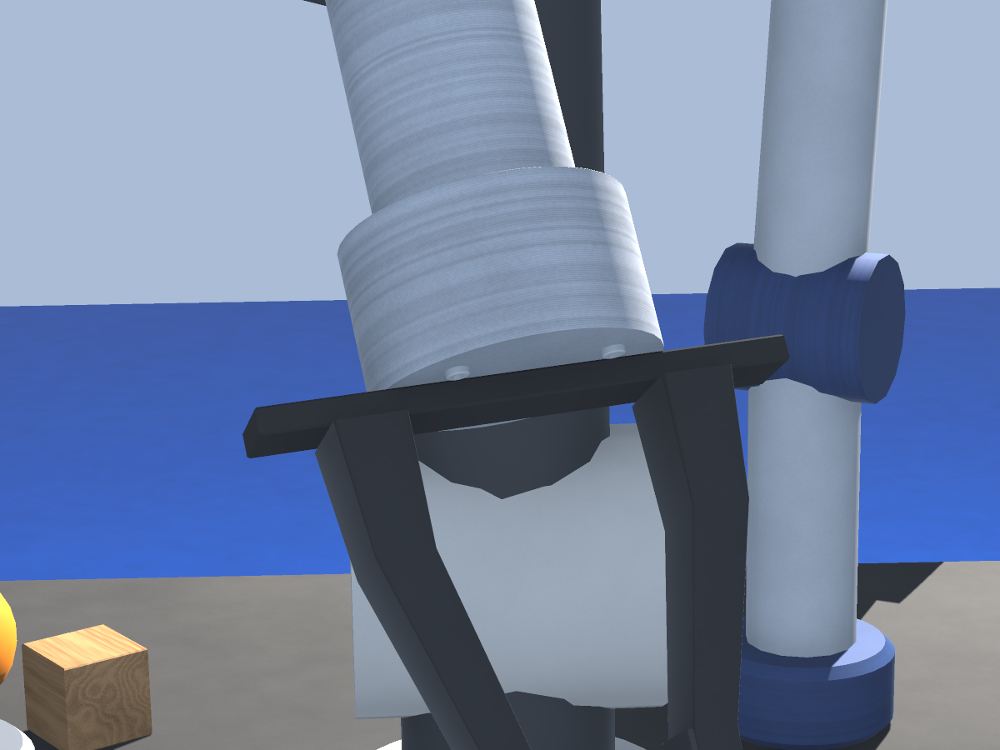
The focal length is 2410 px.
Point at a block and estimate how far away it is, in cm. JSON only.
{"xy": [87, 689], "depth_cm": 96.3}
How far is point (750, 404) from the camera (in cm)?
95.6
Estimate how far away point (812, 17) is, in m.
0.92
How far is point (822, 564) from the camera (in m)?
0.95
